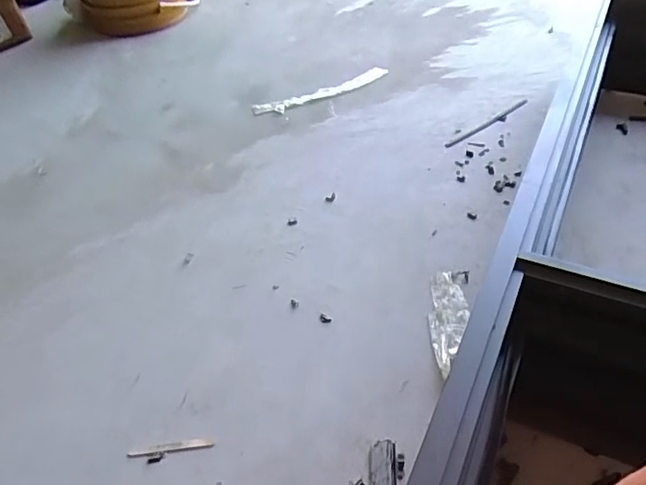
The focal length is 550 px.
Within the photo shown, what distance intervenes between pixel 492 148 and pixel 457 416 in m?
0.83

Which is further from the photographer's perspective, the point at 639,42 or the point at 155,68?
the point at 155,68

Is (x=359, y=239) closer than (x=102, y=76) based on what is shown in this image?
Yes

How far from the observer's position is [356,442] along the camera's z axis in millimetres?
715

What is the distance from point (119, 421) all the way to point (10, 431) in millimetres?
146

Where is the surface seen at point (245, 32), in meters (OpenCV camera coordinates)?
(-0.237, -0.645, 1.705)

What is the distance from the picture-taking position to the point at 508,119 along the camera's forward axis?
1282 mm

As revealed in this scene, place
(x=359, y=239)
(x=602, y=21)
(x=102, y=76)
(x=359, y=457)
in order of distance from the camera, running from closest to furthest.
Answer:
1. (x=359, y=457)
2. (x=359, y=239)
3. (x=602, y=21)
4. (x=102, y=76)

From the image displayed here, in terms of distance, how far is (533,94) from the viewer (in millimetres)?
1341

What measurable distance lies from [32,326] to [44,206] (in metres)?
0.30

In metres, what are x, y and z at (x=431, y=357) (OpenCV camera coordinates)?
(0.159, 0.168, 0.799)

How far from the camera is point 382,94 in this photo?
4.610 feet

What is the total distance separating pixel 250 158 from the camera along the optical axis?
122.7cm

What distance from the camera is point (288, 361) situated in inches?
32.05

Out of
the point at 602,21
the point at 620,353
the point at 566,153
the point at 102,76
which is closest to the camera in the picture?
the point at 620,353

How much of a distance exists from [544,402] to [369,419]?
0.23 metres

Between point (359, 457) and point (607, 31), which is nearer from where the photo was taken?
point (359, 457)

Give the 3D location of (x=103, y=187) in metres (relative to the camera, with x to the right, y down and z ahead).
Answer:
(-0.443, -0.112, 1.137)

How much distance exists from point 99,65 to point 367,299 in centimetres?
120.8

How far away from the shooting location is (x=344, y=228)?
103.7cm

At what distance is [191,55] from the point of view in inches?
66.04

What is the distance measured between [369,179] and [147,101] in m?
0.74

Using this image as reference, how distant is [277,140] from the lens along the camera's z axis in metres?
1.29
